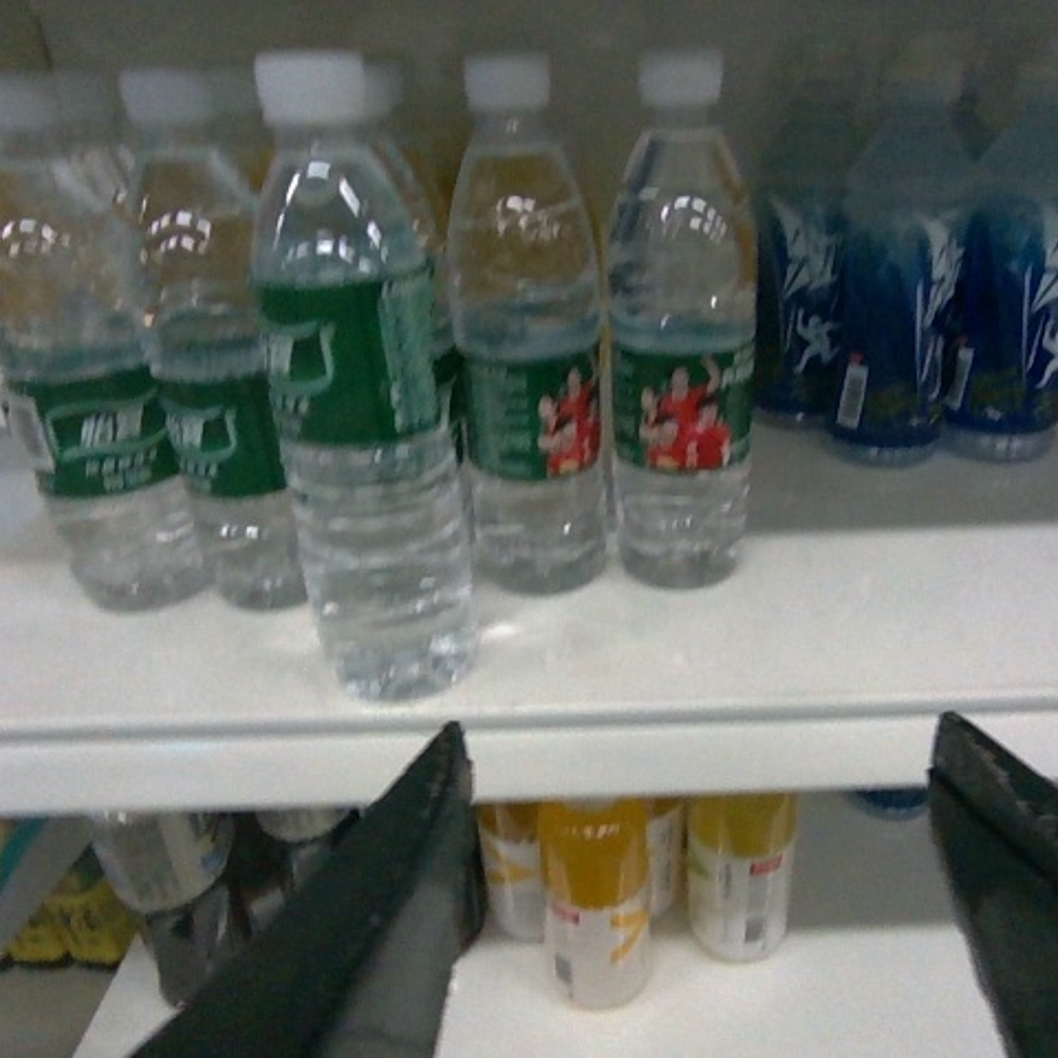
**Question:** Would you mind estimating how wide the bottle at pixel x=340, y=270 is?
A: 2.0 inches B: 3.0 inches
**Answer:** A

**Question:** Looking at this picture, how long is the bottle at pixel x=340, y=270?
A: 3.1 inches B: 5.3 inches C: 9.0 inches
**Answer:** C

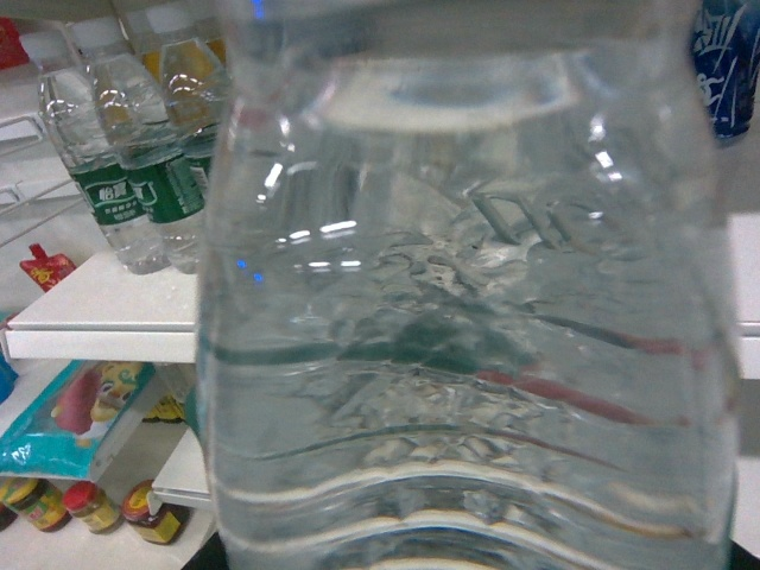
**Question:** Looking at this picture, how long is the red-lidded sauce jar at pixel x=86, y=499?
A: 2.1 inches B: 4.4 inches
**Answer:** B

